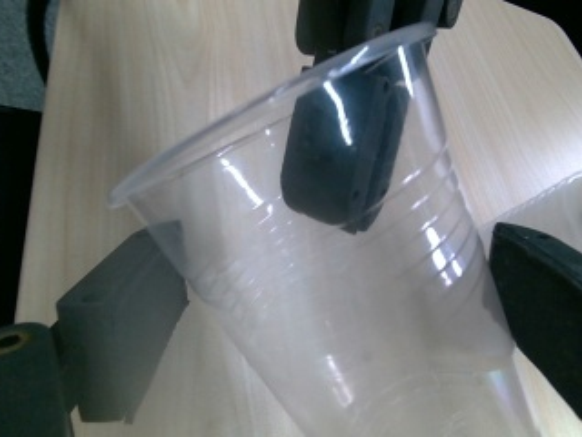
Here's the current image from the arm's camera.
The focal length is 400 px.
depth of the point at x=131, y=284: 2.9 in
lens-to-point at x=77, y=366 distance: 2.7 in
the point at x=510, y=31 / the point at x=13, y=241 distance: 21.5 in
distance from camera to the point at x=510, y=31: 18.5 in
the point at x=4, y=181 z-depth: 10.0 in
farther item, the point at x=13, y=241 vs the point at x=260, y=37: the point at x=260, y=37
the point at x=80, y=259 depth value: 6.8 in
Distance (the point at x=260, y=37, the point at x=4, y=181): 7.8 in
